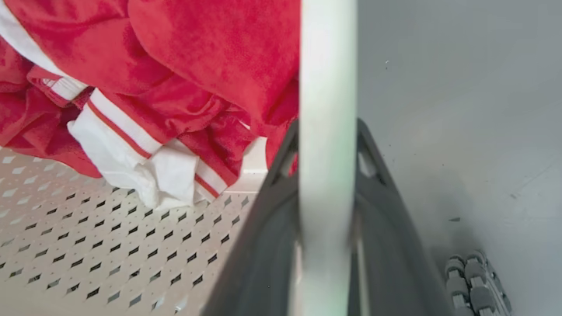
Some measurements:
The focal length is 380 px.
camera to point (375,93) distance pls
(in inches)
Approximately 18.0 in.
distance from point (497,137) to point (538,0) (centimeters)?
My estimate is 15.8 cm.
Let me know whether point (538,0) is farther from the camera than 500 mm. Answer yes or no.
No.
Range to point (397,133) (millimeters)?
Maybe 463 mm.
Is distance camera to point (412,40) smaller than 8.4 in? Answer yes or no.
No.
